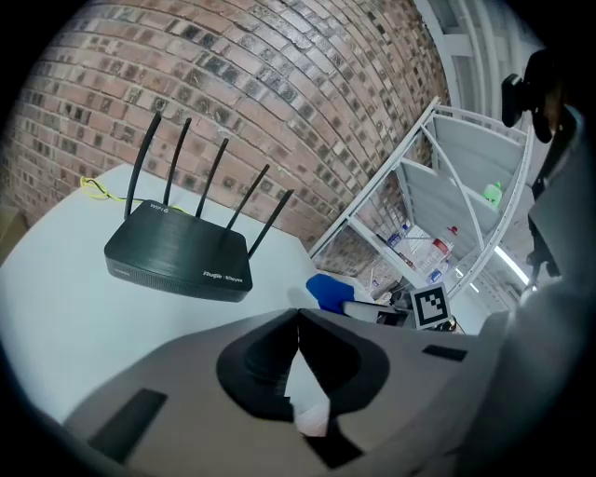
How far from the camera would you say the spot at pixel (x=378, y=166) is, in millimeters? 671 mm.
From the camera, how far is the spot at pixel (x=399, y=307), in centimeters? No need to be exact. 19 cm.
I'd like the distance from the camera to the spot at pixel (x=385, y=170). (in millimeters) 628 mm.
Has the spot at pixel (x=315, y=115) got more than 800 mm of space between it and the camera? No.
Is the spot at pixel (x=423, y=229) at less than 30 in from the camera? No.
